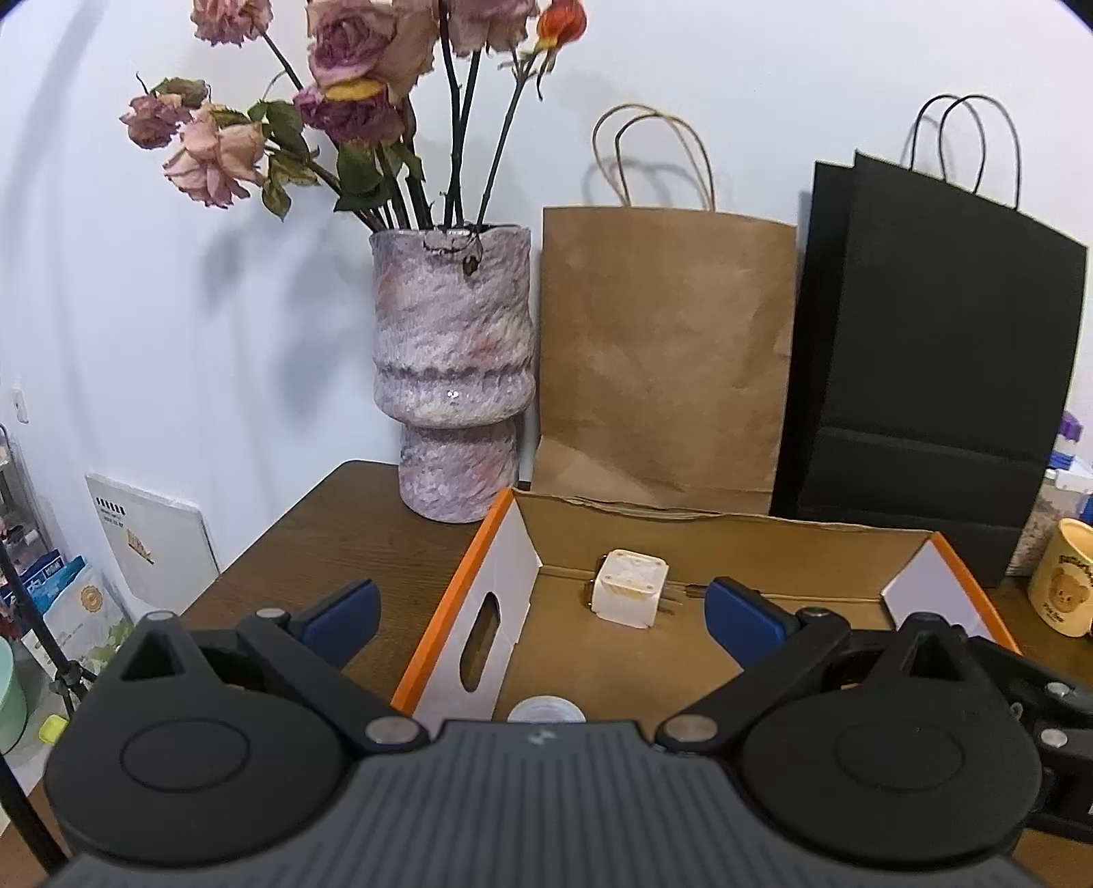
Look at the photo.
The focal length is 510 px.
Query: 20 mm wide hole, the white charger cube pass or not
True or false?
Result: False
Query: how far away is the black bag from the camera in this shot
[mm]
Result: 269 mm
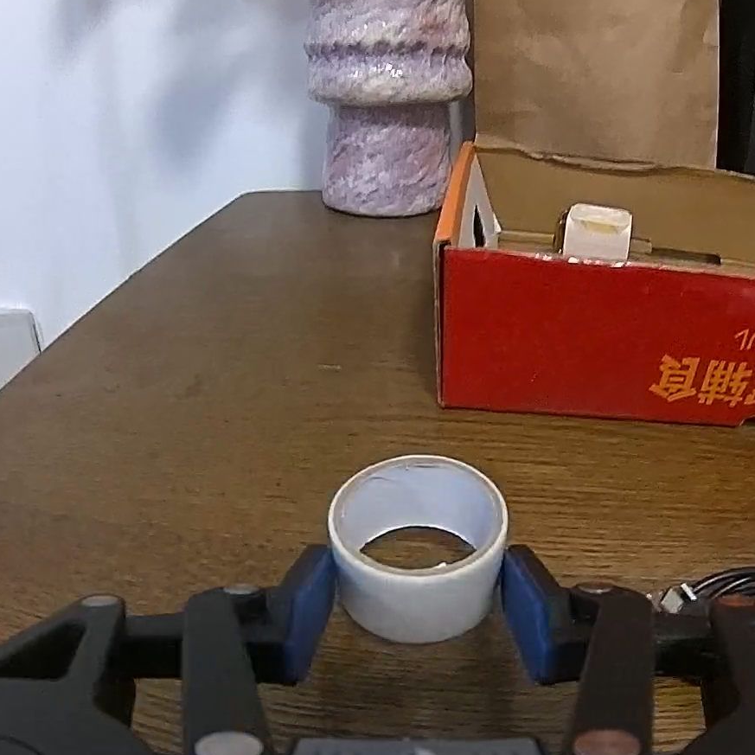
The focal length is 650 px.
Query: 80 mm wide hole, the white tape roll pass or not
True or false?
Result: True
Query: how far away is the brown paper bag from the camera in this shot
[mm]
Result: 431 mm
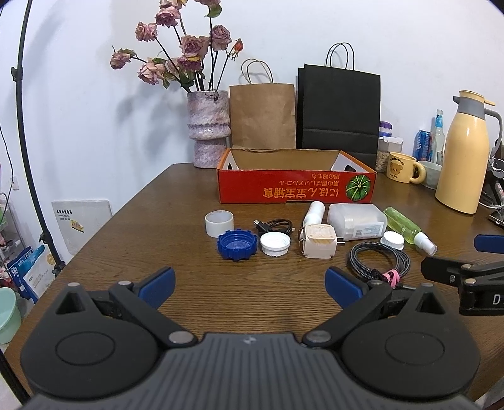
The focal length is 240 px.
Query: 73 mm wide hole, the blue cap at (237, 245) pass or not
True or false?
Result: True
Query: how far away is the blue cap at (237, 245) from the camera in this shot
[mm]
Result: 312 mm
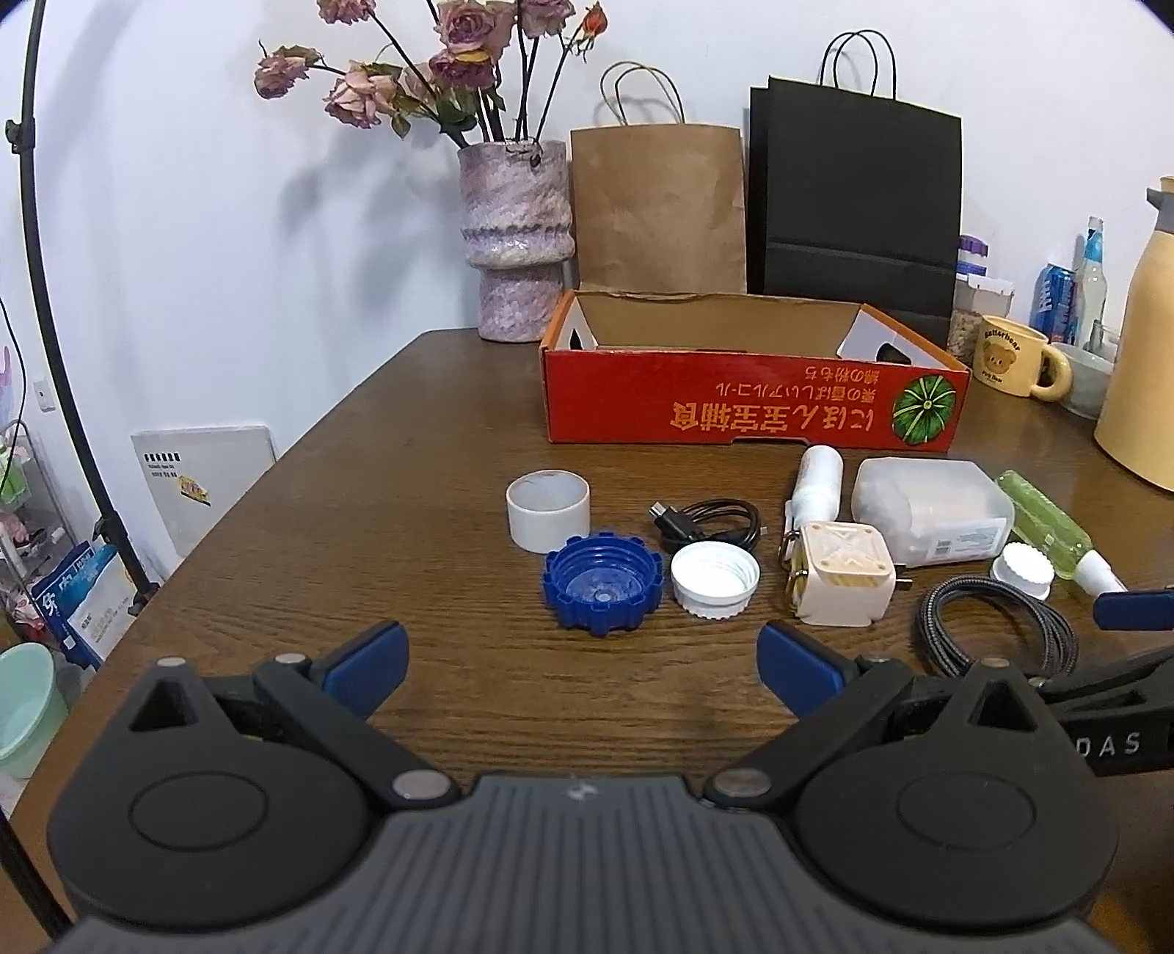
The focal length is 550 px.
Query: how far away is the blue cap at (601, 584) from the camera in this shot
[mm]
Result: 246 mm
